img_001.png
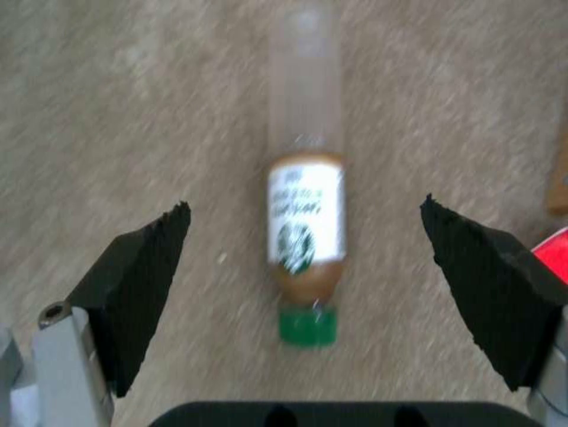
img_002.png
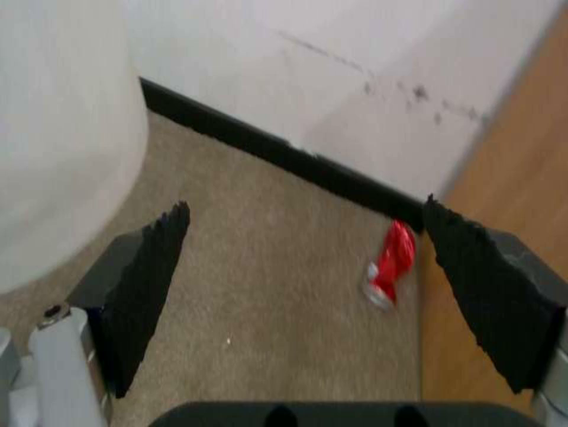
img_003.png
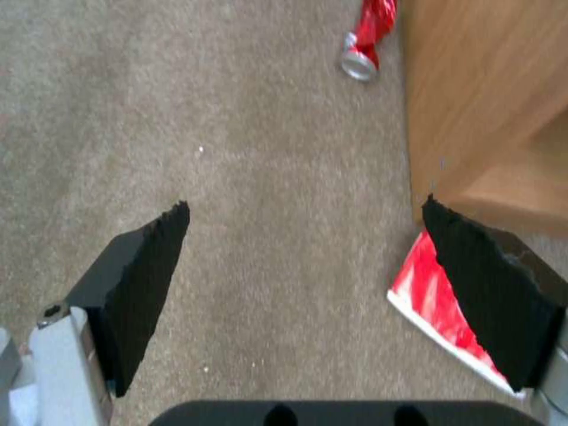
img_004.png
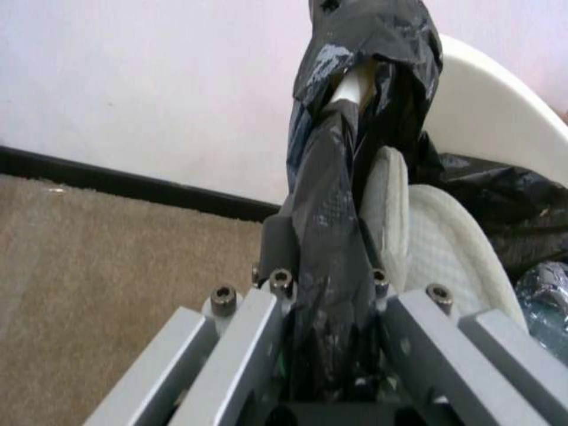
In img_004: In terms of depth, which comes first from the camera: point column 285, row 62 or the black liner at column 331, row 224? black liner at column 331, row 224
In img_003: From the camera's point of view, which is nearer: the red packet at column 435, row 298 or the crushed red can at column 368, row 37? red packet
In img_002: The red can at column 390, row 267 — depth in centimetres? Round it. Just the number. 47
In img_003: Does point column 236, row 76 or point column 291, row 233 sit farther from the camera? point column 236, row 76
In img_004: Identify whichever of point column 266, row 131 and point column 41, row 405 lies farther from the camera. point column 266, row 131
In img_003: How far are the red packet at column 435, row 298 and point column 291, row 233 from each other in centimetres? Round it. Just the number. 17
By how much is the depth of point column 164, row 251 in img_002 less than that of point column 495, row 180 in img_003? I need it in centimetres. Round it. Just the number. 22
